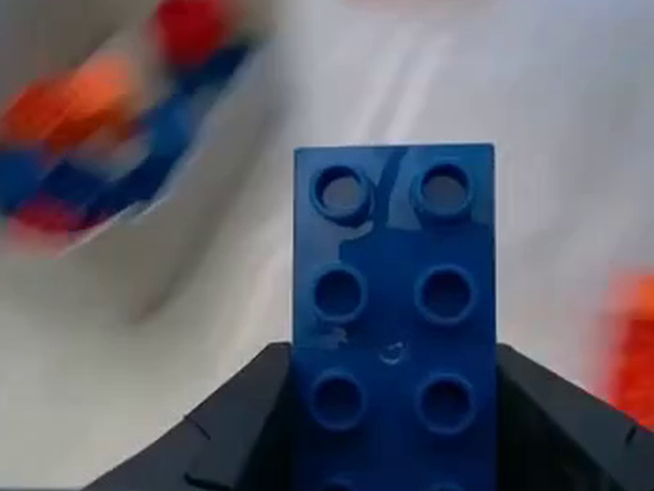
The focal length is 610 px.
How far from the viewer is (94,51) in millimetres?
367

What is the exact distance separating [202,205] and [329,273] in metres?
0.200

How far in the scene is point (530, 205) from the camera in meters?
0.306

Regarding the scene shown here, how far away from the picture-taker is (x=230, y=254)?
299 mm

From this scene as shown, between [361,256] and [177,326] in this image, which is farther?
[177,326]

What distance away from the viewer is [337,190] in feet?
0.319

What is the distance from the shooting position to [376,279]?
93 mm

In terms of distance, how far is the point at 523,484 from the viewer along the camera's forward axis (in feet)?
0.265

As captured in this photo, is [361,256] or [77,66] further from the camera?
[77,66]

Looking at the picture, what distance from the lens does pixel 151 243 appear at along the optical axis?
250 mm

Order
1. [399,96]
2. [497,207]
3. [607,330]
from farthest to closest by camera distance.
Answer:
[399,96]
[497,207]
[607,330]

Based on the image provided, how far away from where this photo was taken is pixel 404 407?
0.294 feet

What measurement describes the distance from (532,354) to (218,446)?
0.741 feet

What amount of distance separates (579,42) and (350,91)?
138mm

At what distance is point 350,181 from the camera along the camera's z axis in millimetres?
97

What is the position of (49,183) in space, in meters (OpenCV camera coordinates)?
(-0.135, -0.030, 0.293)

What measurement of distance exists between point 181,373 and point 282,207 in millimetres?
97

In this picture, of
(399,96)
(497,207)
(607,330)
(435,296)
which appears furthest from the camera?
(399,96)

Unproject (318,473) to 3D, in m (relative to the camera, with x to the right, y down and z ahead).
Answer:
(-0.001, 0.034, 0.089)

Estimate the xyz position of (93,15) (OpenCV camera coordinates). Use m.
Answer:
(-0.137, -0.134, 0.358)

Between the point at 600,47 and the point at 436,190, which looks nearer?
the point at 436,190

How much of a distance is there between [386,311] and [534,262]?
21.8 centimetres
